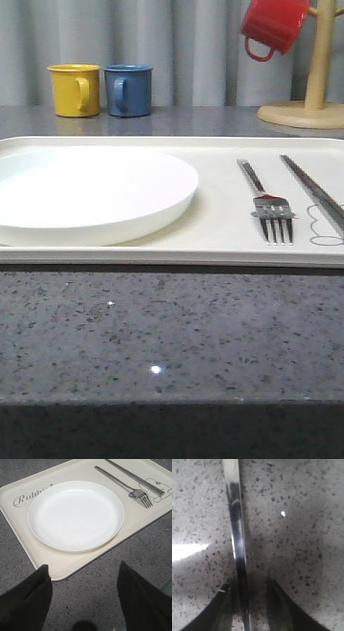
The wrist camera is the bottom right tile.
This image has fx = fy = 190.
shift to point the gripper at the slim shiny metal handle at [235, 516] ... 0.4 inches to the left, 1.9 inches up
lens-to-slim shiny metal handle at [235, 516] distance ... 4.5 inches
